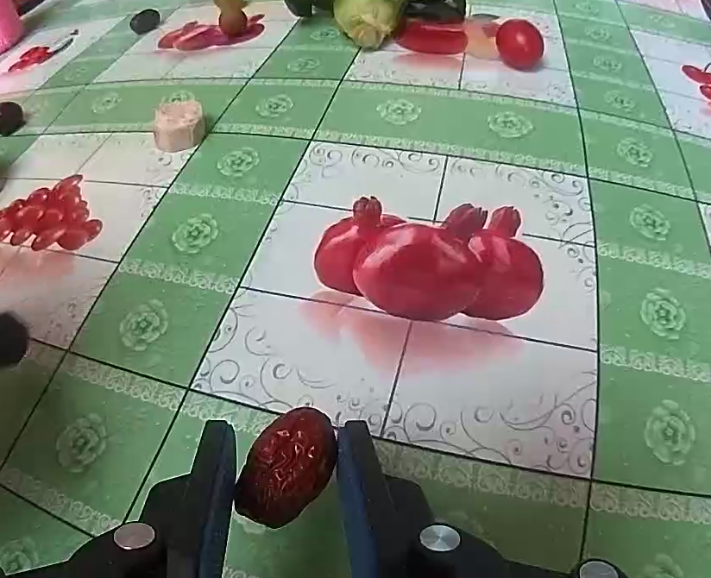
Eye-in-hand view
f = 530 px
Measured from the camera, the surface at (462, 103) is 269 millimeters away.
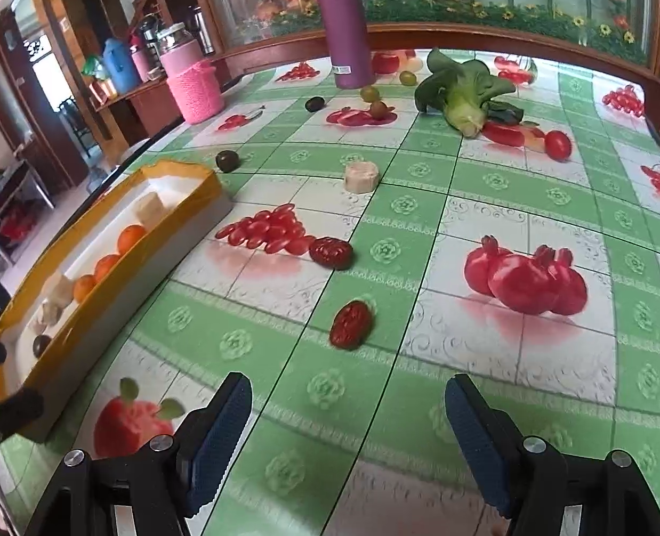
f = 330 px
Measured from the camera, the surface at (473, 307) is 181 millimeters away.
